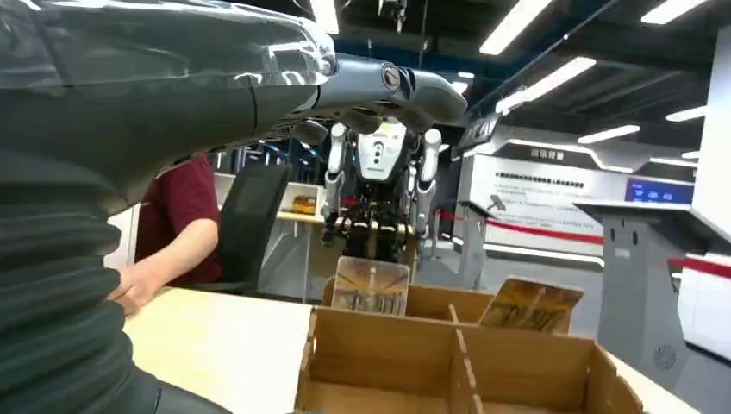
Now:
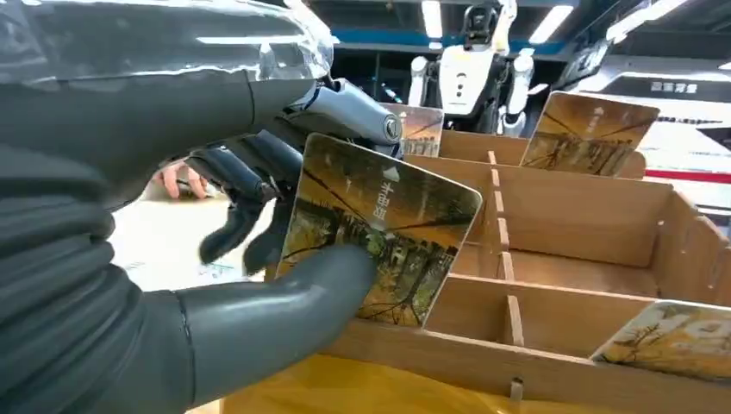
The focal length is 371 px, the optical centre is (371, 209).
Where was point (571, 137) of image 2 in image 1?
[520, 306]
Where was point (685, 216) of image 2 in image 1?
[607, 370]
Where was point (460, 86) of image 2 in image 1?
[377, 153]
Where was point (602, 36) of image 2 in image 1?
[492, 110]
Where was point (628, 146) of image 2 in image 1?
[563, 313]
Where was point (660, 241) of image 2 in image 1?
[589, 384]
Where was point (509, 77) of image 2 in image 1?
[421, 147]
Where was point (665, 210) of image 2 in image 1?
[590, 360]
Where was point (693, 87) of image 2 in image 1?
[561, 155]
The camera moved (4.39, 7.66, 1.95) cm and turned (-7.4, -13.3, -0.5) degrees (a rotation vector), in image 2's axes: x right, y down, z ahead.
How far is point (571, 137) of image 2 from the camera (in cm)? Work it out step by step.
Same point in image 1: (520, 306)
Lens distortion: small
Corrected for the turn = (520, 306) rotated by (7.4, 13.3, 0.5) degrees = (626, 267)
Disparity in y = 267 - 137 = 130 px
Pixels from centre = 267 - 209 = 58 px
Depth = (focal length × move down - pixels from centre × move ahead) / disparity = (371 × 7.66 - 58 × 1.95) / 130 = (2841.86 - 113.1) / 130 = 2728.76 / 130 = 21.0 cm
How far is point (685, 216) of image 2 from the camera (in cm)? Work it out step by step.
Same point in image 1: (607, 370)
Lens distortion: small
Corrected for the turn = (607, 370) rotated by (7.4, 13.3, 0.5) degrees = (732, 344)
Disparity in y = 344 - 216 = 128 px
Pixels from centre = 344 - 209 = 135 px
Depth = (focal length × move down - pixels from centre × move ahead) / disparity = (371 × 7.66 - 135 × 1.95) / 128 = (2841.86 - 263.25) / 128 = 2578.61 / 128 = 20.1 cm
